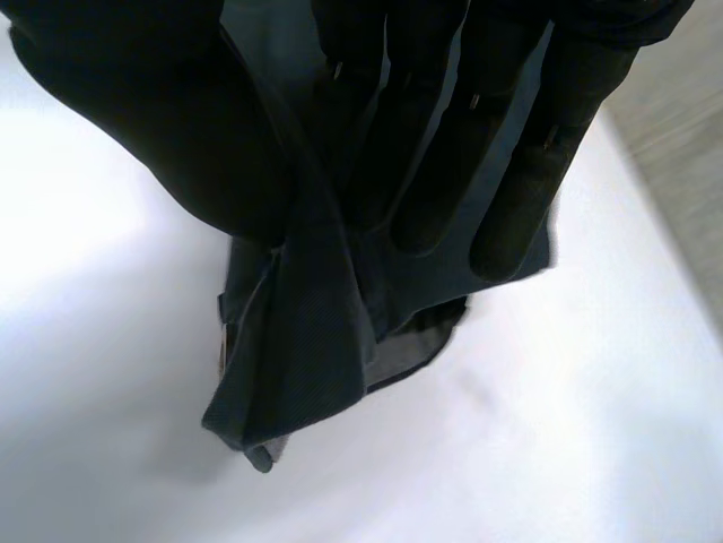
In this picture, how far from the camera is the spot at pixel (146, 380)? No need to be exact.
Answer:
around 20 centimeters
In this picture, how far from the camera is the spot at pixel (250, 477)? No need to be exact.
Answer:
around 21 centimeters
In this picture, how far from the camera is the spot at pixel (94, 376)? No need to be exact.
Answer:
around 19 centimeters
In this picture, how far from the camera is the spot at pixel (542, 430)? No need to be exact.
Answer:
around 32 centimeters
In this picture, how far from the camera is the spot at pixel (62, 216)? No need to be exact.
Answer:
around 21 centimeters
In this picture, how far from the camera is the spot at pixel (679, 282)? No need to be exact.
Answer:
around 59 centimeters
